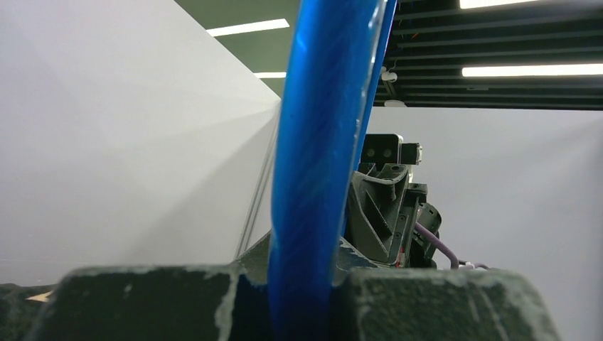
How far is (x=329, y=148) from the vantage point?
0.051m

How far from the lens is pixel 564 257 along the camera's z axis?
2.359ft

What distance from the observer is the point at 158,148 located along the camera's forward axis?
82.6cm

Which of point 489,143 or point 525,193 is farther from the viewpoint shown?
point 489,143

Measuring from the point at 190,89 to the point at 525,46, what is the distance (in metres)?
2.322

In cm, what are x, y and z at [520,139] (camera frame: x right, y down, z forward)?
(59.3, -8.9, 84.1)

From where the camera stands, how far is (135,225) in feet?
2.611

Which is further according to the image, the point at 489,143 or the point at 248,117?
the point at 248,117

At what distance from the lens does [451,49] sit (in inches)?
90.72

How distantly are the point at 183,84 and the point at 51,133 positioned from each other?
13.52 inches

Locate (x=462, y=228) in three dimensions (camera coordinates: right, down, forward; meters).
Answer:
(0.426, 0.155, 0.835)

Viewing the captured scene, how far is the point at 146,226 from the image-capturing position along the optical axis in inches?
32.44

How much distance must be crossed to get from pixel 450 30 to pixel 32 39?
227.8 cm

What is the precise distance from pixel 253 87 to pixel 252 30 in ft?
5.831

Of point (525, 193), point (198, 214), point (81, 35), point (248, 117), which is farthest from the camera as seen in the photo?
point (248, 117)

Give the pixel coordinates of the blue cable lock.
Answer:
(320, 143)

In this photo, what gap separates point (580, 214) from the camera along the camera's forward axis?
73.1cm

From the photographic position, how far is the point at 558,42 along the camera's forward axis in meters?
2.046
